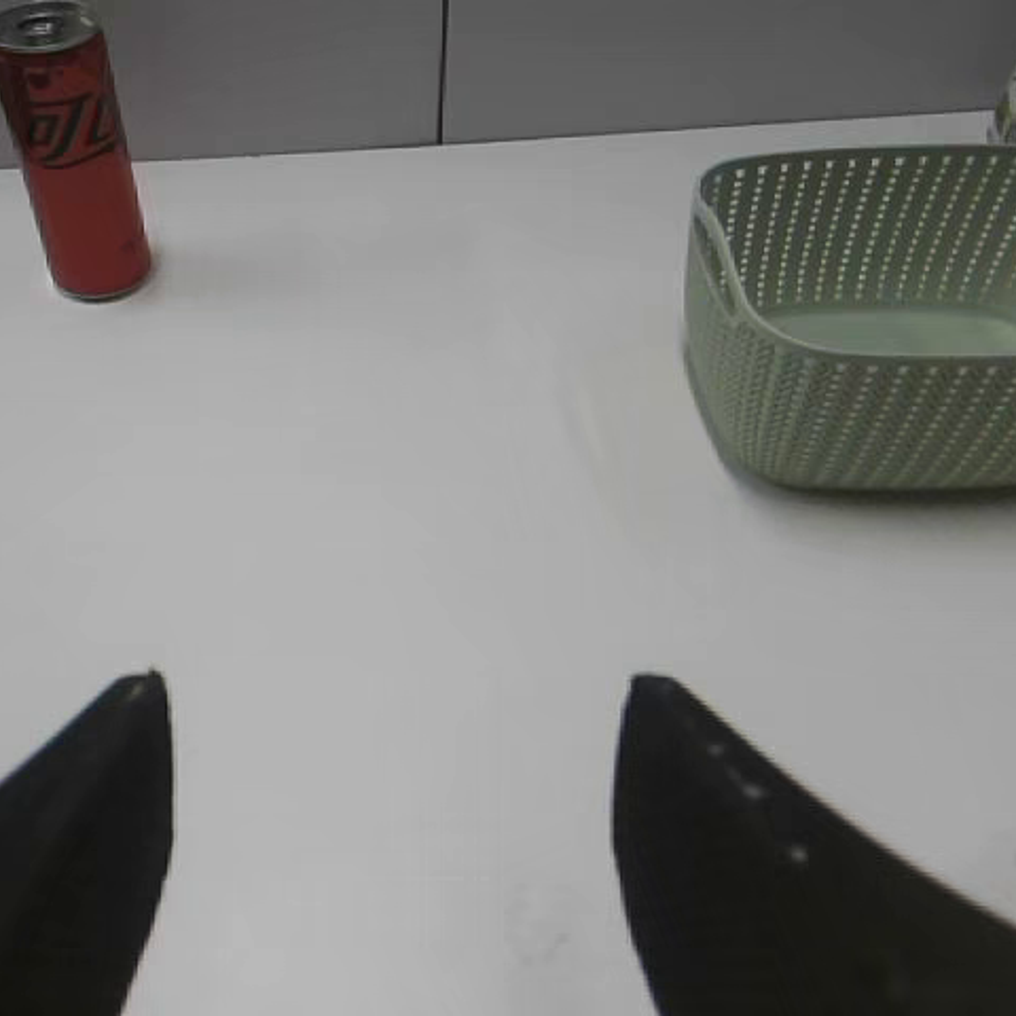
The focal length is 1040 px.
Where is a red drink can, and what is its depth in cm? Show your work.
Position in the image: (73, 149)
Opposite edges: (22, 163), (125, 138)
Apparent size = sqrt((125 - 22)**2 + (163 - 138)**2) = 106 px
Actual size ~ 5.2 cm
Distance from the camera = focal length * actual size / apparent size = 1040 * 5.2 / 106 = 51.0 cm
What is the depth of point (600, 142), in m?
0.690
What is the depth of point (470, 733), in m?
0.374
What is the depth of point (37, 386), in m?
0.510
